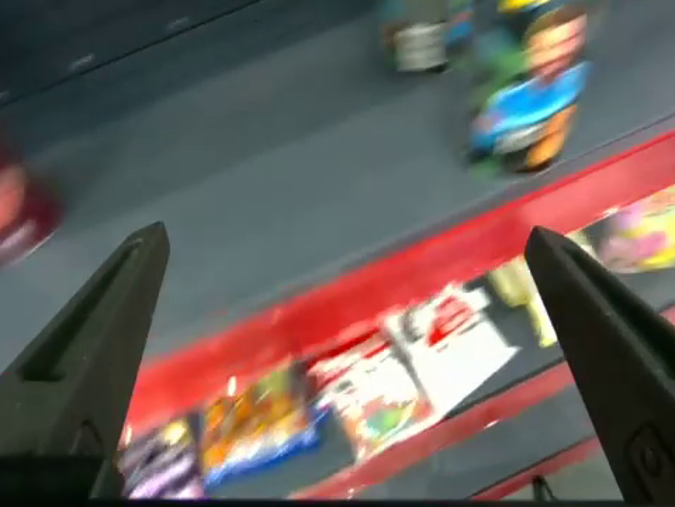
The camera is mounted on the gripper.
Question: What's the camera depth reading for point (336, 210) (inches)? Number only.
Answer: 12.7

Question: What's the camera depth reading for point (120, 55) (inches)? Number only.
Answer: 17.0

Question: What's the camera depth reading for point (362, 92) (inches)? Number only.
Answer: 16.0

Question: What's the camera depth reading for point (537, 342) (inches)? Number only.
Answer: 26.5

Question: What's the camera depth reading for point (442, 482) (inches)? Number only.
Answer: 37.5

